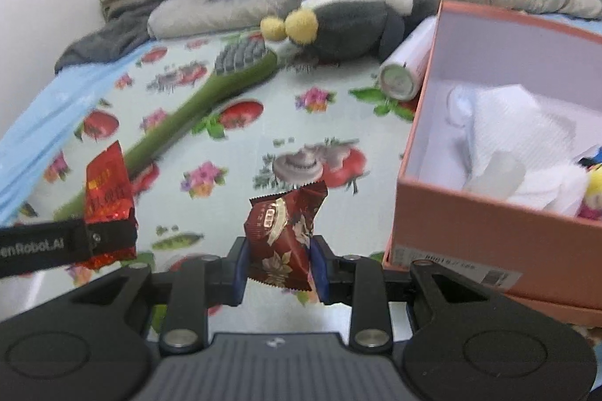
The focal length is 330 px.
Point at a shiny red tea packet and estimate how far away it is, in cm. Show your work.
Position in the image: (280, 222)
Opposite edges: (273, 285), (288, 192)
Size in the image = sqrt((288 - 273)^2 + (285 - 192)^2) = 94 px
Real size: about 4.3 cm
Depth = focal length * real size / size in the image = 330 * 4.3 / 94 = 15.1 cm
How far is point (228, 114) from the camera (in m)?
0.464
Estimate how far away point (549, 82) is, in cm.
33.2
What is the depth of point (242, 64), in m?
0.483
